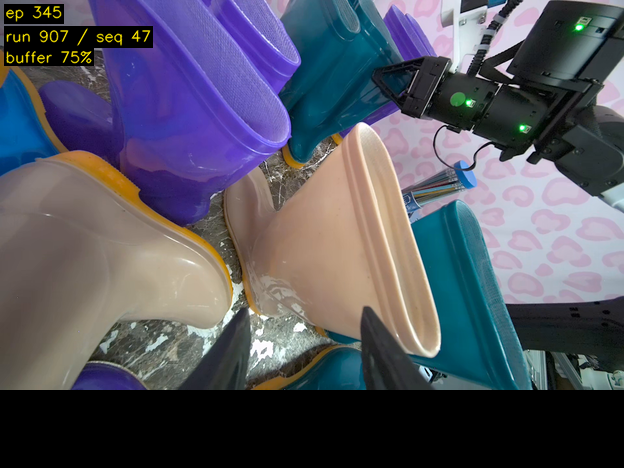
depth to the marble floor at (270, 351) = 33.4 cm
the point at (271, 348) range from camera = 33.6 cm
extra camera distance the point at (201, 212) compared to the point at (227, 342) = 23.0 cm
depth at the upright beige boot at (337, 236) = 18.0 cm
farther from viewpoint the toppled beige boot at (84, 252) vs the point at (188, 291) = the point at (188, 291)
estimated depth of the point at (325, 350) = 36.7 cm
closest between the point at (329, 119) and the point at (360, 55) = the point at (360, 55)
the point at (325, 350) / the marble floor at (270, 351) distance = 9.5 cm
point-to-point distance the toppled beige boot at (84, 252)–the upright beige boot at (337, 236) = 19.5 cm
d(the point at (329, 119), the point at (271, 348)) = 38.4 cm
